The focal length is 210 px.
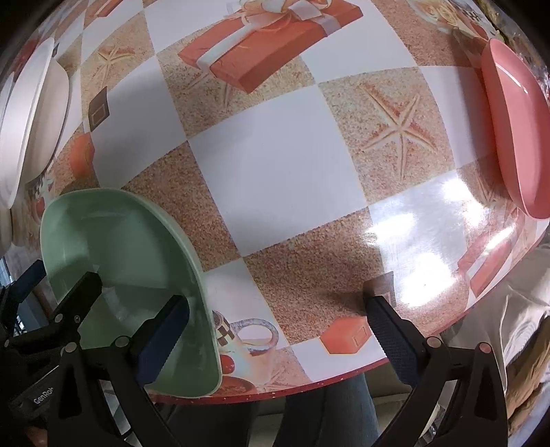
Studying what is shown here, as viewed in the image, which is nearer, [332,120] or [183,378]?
[332,120]

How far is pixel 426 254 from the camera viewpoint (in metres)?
0.102

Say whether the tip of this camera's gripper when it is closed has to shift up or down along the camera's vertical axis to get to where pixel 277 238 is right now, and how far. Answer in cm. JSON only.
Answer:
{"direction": "up", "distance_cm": 3.4}

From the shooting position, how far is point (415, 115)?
8.1 centimetres

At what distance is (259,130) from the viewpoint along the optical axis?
8.8 centimetres

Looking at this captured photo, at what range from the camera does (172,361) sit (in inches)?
4.83

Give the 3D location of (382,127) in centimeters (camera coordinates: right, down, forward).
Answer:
(5.2, -5.3, 8.5)

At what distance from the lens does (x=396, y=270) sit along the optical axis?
10.5cm

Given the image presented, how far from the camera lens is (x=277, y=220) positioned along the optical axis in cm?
10.0

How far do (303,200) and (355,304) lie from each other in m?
0.066

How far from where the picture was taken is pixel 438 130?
0.082m

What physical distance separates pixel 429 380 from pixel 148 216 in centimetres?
14.0

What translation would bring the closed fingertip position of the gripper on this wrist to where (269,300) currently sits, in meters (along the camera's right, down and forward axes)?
(-0.005, 0.000, -0.017)

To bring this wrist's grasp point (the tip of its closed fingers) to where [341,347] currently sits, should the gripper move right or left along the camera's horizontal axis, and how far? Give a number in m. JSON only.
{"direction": "right", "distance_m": 0.041}

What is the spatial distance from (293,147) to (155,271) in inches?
3.92

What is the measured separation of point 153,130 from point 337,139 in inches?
3.66

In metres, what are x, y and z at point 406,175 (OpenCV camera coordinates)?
(0.066, -0.030, 0.091)

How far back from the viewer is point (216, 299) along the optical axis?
11.3cm

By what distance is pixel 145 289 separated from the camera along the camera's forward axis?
4.32 inches

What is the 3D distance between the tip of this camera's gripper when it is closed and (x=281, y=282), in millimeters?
24

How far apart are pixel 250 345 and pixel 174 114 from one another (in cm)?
13.9

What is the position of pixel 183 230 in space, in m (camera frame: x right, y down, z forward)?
(-0.048, -0.002, 0.102)

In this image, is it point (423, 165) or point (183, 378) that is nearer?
point (423, 165)

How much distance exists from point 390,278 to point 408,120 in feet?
0.288
